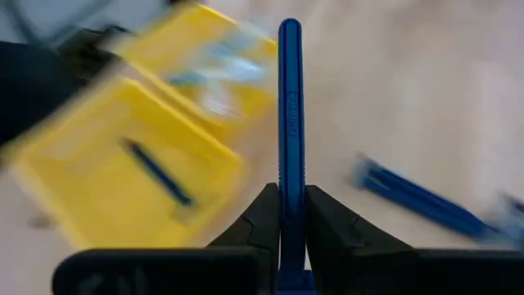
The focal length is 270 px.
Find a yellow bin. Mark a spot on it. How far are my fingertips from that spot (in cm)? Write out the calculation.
Where the fingertips would meet: at (289, 193), depth: about 10.9 cm
Yellow bin: at (108, 197), depth: about 24.0 cm
Forward = object depth - fingertip depth = 24.0 - 10.9 = 13.1 cm
Right of the fingertips: about -15.2 cm
Down from the fingertips: about 2.7 cm
Straight-line distance = sqrt(forward^2 + right^2 + down^2) = sqrt(13.1^2 + (-15.2)^2 + 2.7^2) = 20.2 cm
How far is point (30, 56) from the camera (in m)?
0.579
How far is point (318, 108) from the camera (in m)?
0.291
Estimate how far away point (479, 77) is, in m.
0.308
